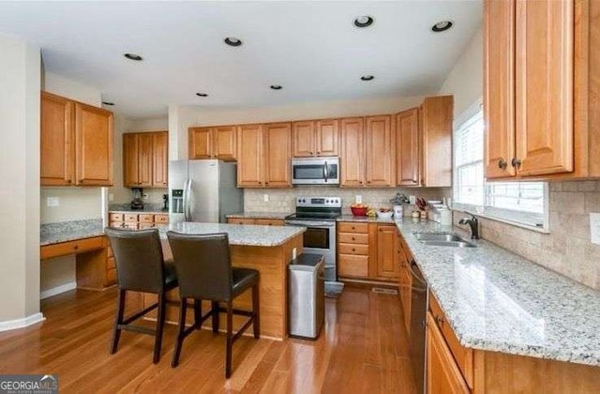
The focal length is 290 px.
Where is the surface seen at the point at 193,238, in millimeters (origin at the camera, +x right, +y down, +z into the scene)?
(-710, 278, 1929)

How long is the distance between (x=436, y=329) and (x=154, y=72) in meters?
3.72

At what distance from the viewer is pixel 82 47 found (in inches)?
109

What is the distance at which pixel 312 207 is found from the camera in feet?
15.0

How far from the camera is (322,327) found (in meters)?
2.64

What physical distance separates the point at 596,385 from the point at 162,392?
2096mm

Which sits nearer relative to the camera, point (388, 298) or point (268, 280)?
point (268, 280)

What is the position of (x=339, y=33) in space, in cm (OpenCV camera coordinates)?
(35, -142, 251)

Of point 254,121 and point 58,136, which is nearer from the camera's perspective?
point 58,136

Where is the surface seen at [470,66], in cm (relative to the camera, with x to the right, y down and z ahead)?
(155, -119, 263)

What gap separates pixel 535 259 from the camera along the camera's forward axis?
1607mm

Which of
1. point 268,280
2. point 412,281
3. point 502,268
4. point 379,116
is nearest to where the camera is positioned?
point 502,268

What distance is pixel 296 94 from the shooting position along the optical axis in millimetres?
4156

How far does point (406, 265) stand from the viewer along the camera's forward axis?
2.57m

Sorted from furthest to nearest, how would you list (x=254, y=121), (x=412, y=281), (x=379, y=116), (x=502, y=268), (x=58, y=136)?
(x=254, y=121)
(x=379, y=116)
(x=58, y=136)
(x=412, y=281)
(x=502, y=268)

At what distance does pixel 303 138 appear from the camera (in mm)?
4395

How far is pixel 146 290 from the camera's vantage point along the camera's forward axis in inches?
85.6

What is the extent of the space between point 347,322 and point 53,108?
3701 mm

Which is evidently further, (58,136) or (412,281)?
(58,136)

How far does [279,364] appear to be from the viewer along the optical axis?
2.11 meters

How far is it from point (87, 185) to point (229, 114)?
2.45 m

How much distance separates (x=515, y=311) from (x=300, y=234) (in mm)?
1942

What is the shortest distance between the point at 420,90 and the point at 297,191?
2322mm
